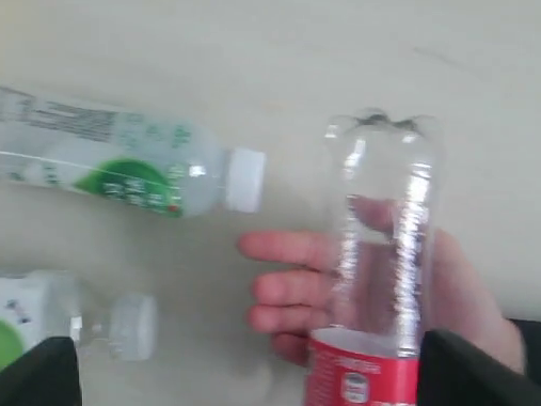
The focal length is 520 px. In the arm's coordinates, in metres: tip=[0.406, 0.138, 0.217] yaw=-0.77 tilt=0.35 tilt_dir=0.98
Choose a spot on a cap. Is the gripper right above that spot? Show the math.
Cap: at (248, 162)
Going straight down, the gripper lands at: (258, 290)
Offset right in the picture ~ -0.008 m
Offset up in the picture ~ 0.069 m
Picture right, in the arm's axes = (cos(yaw), sin(yaw)) = (cos(-0.77), sin(-0.77)) = (0.718, -0.696)
Picture up, in the arm's axes = (-sin(yaw), cos(yaw)) = (0.696, 0.718)
Move = offset right * picture right + offset up * picture up = -0.008 * (0.718, -0.696) + 0.069 * (0.696, 0.718) = (0.042, 0.055) m
New position = tip + move = (0.406, 0.138) + (0.042, 0.055) = (0.448, 0.193) m
Distance to move = sqrt(0.042**2 + 0.055**2) = 0.069 m
Lined up (within 0.02 m)? 0.069 >= 0.02, so no
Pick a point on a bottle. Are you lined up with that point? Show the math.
Bottle: at (164, 166)
Going straight down, the gripper lands at: (258, 290)
Offset right in the picture ~ -0.053 m
Offset up in the picture ~ 0.064 m
Picture right, in the arm's axes = (cos(yaw), sin(yaw)) = (cos(-0.77), sin(-0.77)) = (0.718, -0.696)
Picture up, in the arm's axes = (-sin(yaw), cos(yaw)) = (0.696, 0.718)
Move = offset right * picture right + offset up * picture up = -0.053 * (0.718, -0.696) + 0.064 * (0.696, 0.718) = (0.006, 0.083) m
New position = tip + move = (0.406, 0.138) + (0.006, 0.083) = (0.412, 0.221) m
Distance to move = sqrt(0.006**2 + 0.083**2) = 0.083 m
Lined up (within 0.02 m)? 0.083 >= 0.02, so no
